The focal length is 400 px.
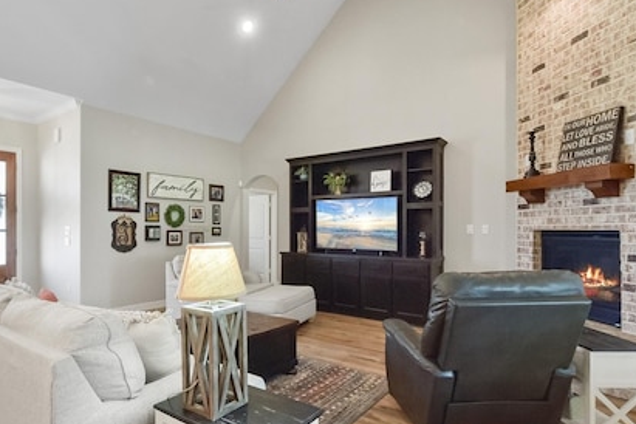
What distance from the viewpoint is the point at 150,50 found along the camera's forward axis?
481cm

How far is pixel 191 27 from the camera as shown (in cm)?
484

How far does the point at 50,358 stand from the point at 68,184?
4586 millimetres

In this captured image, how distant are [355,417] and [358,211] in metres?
3.47

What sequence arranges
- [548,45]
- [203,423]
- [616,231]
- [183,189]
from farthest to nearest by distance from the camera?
[183,189] > [548,45] > [616,231] > [203,423]

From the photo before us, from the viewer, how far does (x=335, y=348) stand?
13.0 feet

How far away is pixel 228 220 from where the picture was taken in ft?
23.0

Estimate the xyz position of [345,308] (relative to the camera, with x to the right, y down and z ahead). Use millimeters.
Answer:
(357, 1363, 5550)

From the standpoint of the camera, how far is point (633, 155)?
3.23m

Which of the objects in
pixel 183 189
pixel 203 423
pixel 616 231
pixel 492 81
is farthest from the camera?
pixel 183 189

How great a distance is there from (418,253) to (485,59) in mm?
2467

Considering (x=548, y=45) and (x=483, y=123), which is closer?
(x=548, y=45)

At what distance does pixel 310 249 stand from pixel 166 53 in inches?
132

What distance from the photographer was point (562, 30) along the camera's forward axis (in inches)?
158

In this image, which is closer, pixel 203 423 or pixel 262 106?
pixel 203 423

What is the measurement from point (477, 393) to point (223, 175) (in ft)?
18.5

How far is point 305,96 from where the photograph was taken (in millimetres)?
6474

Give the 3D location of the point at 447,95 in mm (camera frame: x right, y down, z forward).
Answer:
(1591, -1450, 5250)

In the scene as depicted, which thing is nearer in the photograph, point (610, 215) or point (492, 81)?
point (610, 215)

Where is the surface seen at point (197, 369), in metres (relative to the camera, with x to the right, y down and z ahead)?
(-0.43, 0.55, 1.32)

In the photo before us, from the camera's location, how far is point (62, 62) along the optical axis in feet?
14.2

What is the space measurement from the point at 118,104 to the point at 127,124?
1.07ft

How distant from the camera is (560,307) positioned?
202cm
